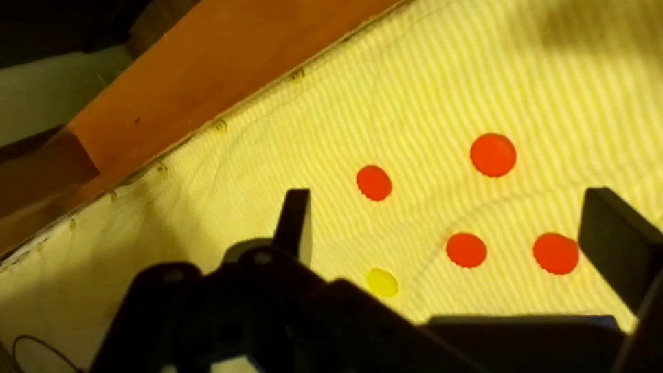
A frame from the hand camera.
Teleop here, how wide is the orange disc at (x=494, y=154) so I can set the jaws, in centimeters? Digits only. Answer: 3
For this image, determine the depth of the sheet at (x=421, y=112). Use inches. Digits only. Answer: 15
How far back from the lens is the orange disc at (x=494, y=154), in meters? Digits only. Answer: 0.36
